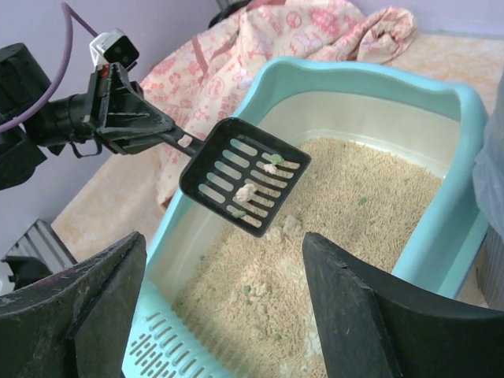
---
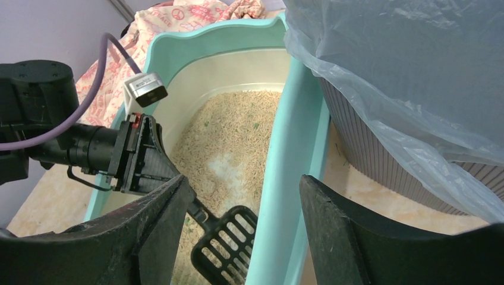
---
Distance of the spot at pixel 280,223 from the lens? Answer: It's 0.261 m away.
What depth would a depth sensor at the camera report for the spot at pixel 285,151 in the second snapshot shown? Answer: Looks like 0.265 m.
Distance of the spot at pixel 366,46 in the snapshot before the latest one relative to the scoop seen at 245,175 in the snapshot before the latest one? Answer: Close to 0.388 m.
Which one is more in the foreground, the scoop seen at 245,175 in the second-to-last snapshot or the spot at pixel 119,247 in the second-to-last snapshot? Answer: The spot at pixel 119,247 in the second-to-last snapshot is in front.
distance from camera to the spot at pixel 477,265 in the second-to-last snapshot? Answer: That's 0.385 m.
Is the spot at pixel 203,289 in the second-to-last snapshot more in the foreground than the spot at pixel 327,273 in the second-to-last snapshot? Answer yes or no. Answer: No.
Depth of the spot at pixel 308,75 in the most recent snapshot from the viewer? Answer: 0.297 m, roughly.
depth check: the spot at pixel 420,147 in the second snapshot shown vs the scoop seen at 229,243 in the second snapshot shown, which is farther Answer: That's the scoop seen at 229,243 in the second snapshot shown.
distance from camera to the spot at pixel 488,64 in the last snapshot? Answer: 0.103 m.
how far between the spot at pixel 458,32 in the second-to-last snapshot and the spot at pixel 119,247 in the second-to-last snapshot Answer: About 0.679 m, straight-line.
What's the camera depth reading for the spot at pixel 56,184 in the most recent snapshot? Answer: Its depth is about 0.634 m.
